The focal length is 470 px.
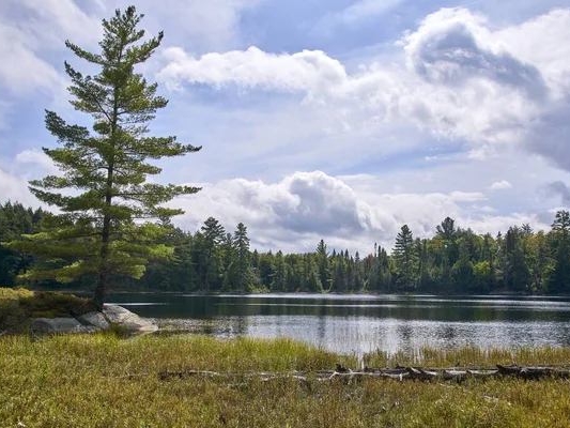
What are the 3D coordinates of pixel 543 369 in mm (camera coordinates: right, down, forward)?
(6881, 4138, 12539)

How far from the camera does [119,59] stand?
29.8 m

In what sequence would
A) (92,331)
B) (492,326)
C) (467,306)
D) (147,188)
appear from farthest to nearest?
(467,306) → (492,326) → (147,188) → (92,331)

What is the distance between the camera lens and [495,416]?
7427mm

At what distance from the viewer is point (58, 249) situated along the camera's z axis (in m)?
26.3

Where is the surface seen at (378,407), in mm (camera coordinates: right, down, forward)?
(1864, 3867, 9481)

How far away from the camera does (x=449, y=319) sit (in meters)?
46.1

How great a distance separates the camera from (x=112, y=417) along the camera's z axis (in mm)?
7559

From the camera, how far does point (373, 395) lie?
34.4ft

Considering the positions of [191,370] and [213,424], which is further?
[191,370]

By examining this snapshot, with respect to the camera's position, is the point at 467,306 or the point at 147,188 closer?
the point at 147,188

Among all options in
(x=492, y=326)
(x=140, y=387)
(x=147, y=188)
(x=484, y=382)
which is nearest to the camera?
(x=140, y=387)

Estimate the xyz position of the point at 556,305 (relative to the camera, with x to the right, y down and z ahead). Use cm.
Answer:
(4356, 1467, 7562)

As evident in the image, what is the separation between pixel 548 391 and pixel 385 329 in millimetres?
26575

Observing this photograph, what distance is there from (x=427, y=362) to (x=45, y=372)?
12.4m

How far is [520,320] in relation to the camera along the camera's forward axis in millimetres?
45020

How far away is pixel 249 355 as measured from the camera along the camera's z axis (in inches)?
616

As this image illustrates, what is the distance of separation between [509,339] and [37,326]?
26864mm

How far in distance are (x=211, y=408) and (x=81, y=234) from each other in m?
22.2

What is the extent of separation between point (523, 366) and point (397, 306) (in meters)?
61.1

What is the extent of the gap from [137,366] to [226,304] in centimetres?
5902

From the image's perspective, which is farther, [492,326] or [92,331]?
[492,326]

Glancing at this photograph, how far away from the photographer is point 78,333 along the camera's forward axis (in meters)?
21.6
